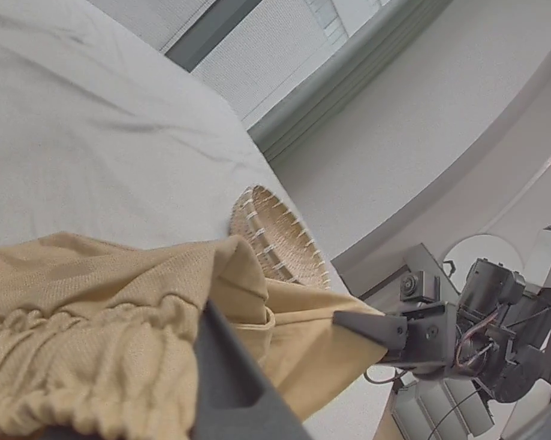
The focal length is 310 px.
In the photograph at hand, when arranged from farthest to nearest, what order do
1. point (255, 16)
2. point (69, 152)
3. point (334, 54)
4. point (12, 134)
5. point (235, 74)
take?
point (334, 54) > point (235, 74) > point (255, 16) > point (69, 152) > point (12, 134)

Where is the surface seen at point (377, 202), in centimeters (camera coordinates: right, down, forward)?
(63.1, -9.2, 200.4)

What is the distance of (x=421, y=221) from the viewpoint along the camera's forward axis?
8.203 ft

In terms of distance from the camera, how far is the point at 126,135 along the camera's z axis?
485mm

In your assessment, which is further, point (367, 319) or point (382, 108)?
point (382, 108)

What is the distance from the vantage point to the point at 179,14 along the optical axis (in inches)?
45.34

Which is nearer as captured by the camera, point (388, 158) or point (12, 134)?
point (12, 134)

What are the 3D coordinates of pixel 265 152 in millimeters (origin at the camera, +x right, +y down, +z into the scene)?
(-57, -433, 2021)

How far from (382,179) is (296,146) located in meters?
0.60

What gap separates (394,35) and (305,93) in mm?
734

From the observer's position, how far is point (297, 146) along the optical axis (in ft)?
7.03

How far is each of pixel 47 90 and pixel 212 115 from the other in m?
0.82

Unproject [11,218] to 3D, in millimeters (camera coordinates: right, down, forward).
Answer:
(-239, 14, 224)

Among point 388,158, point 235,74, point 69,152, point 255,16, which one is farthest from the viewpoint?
point 388,158

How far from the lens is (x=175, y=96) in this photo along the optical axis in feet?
2.92

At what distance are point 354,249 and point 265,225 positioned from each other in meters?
1.52

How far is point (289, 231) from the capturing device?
0.81 meters

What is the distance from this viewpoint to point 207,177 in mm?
695

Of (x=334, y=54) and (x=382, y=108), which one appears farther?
(x=382, y=108)

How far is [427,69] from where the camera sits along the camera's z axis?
6.242ft

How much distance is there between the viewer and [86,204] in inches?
12.74

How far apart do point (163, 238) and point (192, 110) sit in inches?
25.39

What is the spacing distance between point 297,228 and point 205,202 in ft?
0.91
